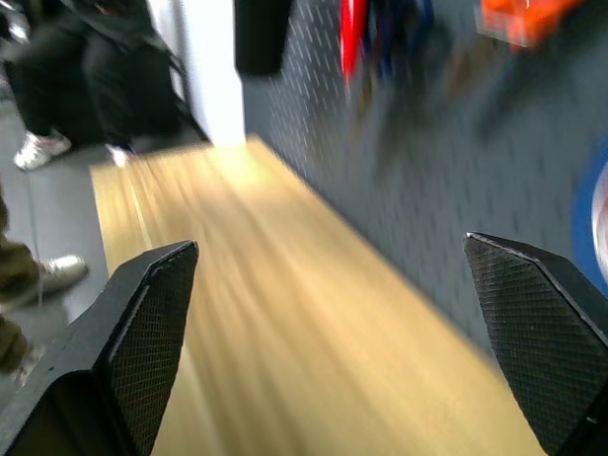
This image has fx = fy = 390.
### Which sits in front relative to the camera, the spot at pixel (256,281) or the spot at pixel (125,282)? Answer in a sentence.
The spot at pixel (125,282) is nearer the lens.

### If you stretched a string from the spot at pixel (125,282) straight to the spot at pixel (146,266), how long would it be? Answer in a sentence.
I'd say 0.006 meters.

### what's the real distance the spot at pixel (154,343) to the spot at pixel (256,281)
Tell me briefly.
Straight line: 0.361 meters.

